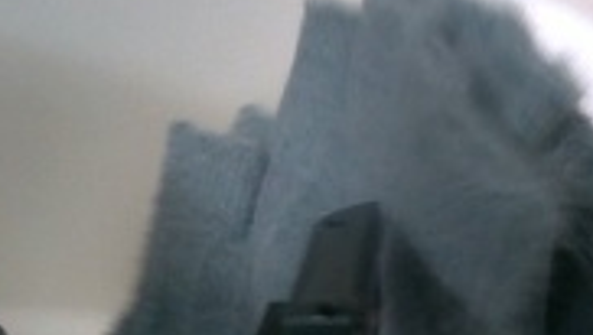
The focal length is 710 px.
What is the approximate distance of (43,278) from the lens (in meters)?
0.26

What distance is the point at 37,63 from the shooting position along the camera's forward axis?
0.21 m

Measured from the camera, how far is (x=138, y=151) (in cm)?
25.3

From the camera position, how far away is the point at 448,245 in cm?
11.6

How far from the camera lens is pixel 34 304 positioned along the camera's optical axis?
263 mm

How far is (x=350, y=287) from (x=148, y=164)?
185 millimetres

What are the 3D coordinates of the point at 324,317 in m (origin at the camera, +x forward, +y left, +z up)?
(0.078, -0.003, -0.017)

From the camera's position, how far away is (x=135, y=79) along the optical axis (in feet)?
0.77

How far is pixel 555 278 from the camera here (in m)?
0.10

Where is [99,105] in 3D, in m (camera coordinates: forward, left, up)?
(0.232, 0.060, 0.019)

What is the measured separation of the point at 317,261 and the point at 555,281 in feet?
0.11

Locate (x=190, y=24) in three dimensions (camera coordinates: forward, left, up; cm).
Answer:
(23.6, 3.2, 4.5)

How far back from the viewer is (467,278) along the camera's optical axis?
0.364ft

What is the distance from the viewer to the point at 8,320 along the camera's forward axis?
26.1 centimetres

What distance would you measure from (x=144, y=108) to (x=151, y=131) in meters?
0.01
